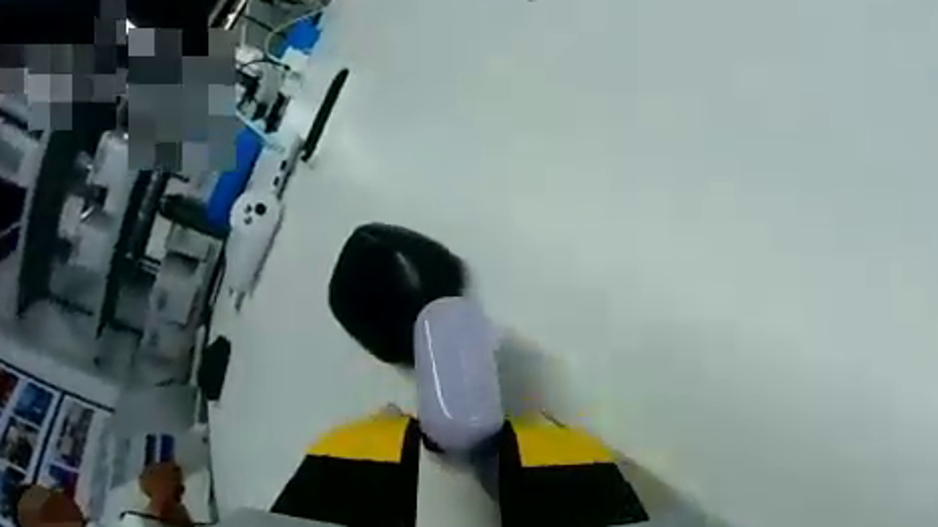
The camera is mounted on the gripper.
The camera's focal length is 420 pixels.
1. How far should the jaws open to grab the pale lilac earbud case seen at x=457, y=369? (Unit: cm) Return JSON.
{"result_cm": 2.3}
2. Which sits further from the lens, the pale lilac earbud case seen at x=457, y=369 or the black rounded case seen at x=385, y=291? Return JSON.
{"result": "black rounded case"}
